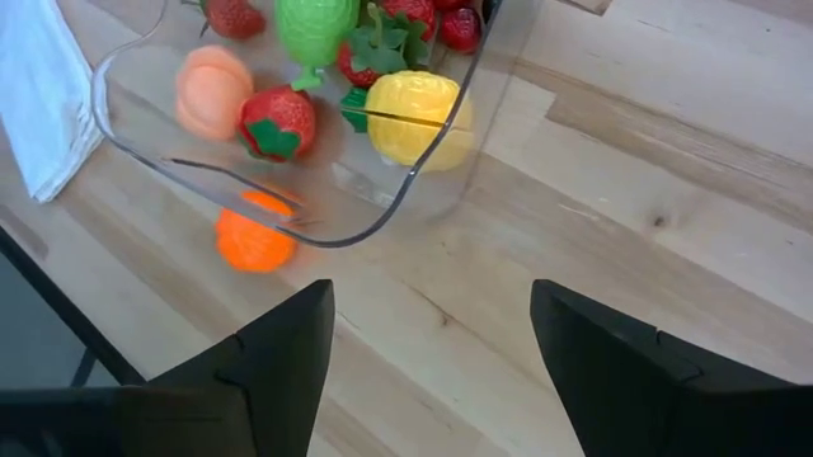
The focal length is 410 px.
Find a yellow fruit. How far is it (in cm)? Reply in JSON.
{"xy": [410, 94], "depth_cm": 19.5}
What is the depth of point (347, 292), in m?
0.258
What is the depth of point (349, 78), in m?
0.225
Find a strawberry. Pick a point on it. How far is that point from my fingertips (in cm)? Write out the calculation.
Where the fingertips would meet: pixel (445, 299), depth: about 10.9 cm
Strawberry: pixel (277, 113), depth: about 23.3 cm
Forward = object depth - fingertip depth = 23.3 - 10.9 = 12.4 cm
Right of the fingertips: about -8.3 cm
Down from the fingertips: about -8.4 cm
Total distance = sqrt(forward^2 + right^2 + down^2) = sqrt(12.4^2 + (-8.3)^2 + (-8.4)^2) = 17.1 cm
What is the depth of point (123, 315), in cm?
33.5
